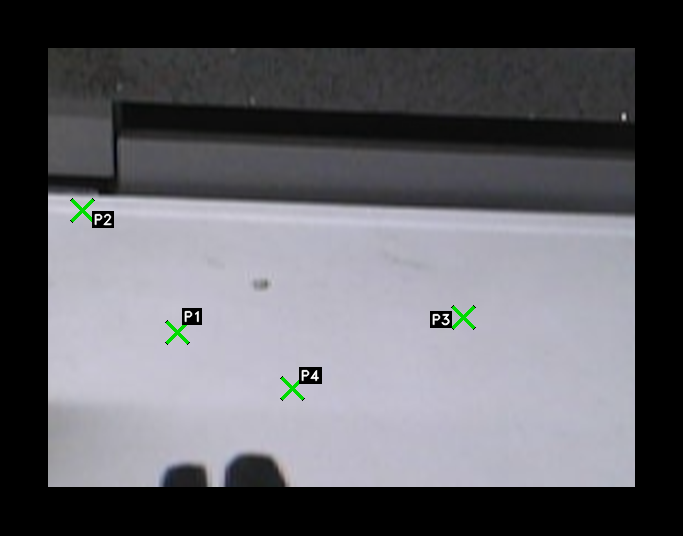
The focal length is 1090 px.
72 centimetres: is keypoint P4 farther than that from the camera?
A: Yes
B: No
B: No
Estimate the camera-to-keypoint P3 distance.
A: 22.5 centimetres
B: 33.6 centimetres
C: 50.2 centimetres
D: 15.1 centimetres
C: 50.2 centimetres
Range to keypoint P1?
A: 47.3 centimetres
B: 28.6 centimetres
A: 47.3 centimetres
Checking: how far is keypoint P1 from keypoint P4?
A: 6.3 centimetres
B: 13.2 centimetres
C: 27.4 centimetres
A: 6.3 centimetres
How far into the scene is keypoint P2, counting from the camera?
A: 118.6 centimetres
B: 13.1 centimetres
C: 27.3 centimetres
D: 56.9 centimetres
D: 56.9 centimetres
